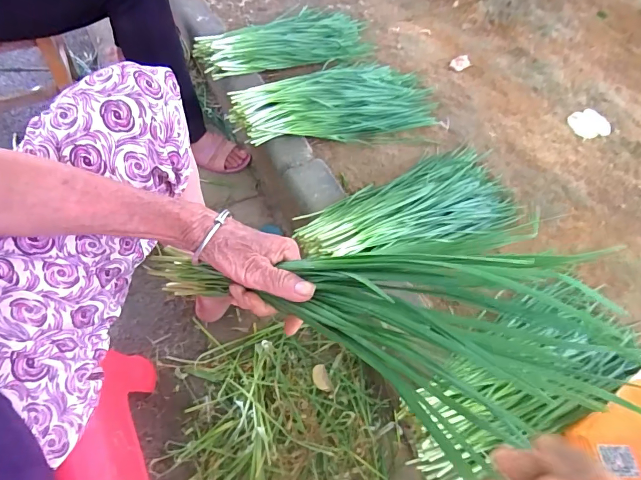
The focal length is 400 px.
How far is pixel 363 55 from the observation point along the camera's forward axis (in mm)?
1047

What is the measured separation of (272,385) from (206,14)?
0.979 m

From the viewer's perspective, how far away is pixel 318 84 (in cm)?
84.1

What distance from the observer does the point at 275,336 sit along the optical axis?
728mm

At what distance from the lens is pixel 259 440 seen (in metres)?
0.614

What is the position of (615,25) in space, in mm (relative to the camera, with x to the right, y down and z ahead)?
(838, -615, 1215)

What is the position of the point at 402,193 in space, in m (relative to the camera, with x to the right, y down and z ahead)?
(0.144, -0.083, 0.726)

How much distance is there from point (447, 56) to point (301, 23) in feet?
1.287

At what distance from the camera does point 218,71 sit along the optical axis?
2.936ft

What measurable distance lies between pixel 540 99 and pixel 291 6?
0.699 m

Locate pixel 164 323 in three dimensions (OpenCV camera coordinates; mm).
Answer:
(-297, 159, 731)

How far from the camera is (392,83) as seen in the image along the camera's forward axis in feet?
3.189

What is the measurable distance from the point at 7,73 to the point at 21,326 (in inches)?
42.75

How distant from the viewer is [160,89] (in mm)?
393

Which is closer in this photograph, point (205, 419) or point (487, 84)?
point (205, 419)

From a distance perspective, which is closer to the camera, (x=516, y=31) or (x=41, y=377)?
(x=41, y=377)

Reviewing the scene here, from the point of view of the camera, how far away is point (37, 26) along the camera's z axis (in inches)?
26.39

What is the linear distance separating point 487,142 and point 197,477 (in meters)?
0.871

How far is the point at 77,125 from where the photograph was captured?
1.141ft

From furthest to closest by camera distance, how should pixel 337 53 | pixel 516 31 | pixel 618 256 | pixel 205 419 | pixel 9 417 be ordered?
pixel 516 31, pixel 337 53, pixel 618 256, pixel 205 419, pixel 9 417

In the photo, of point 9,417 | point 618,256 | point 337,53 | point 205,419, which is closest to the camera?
point 9,417

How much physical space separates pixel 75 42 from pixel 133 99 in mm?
1008

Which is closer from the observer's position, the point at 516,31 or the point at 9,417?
the point at 9,417
